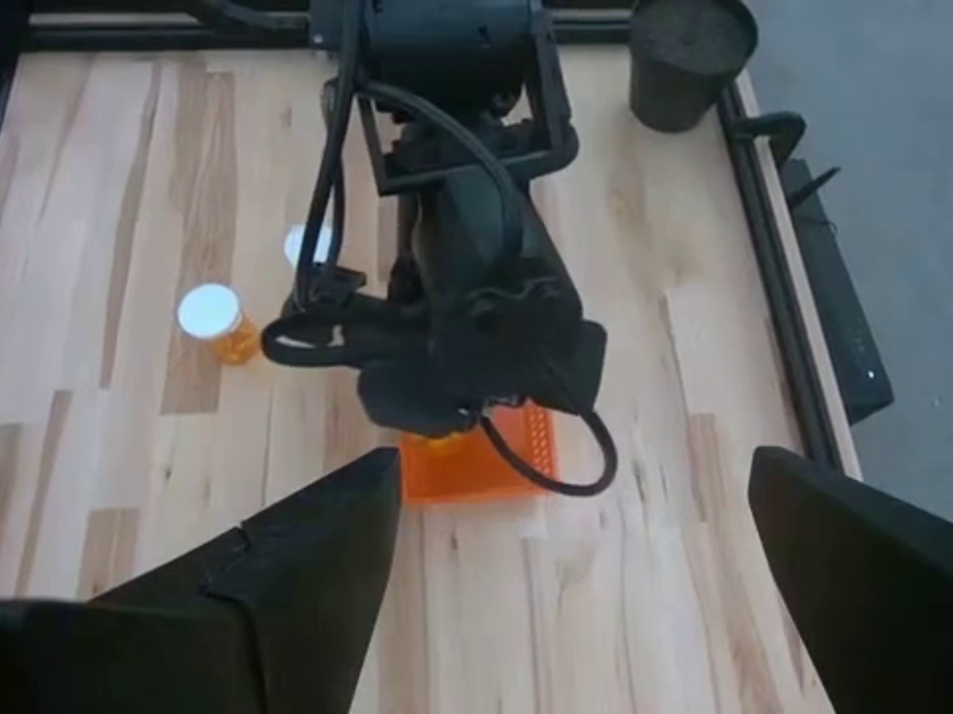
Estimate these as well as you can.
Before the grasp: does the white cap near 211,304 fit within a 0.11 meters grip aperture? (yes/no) Yes
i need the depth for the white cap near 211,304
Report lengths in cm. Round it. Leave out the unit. 49
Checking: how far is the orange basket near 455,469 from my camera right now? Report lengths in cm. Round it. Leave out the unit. 52
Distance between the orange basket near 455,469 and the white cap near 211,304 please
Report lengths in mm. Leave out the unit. 229
